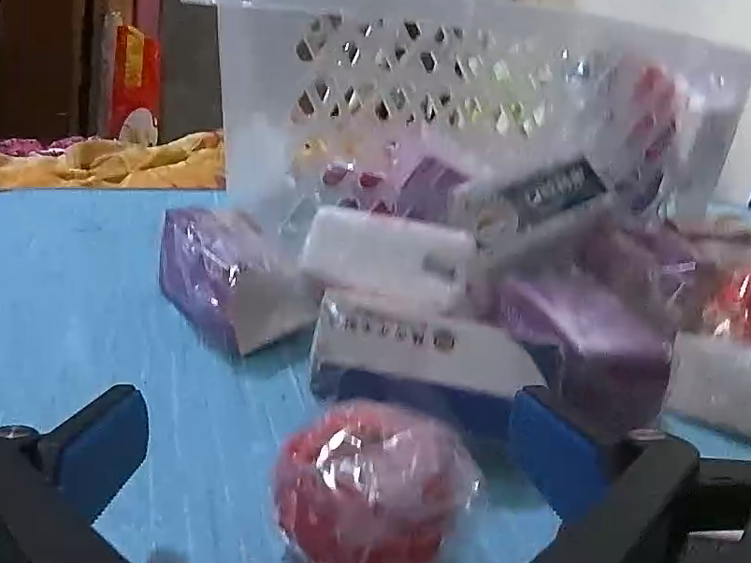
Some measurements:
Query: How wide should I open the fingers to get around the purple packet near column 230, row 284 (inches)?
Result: About 1.6 in across.
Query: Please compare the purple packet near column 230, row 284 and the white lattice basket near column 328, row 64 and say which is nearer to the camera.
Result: Closer: the purple packet
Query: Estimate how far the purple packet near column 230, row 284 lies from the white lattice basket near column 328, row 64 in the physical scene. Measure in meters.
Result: It comes to 0.101 m.
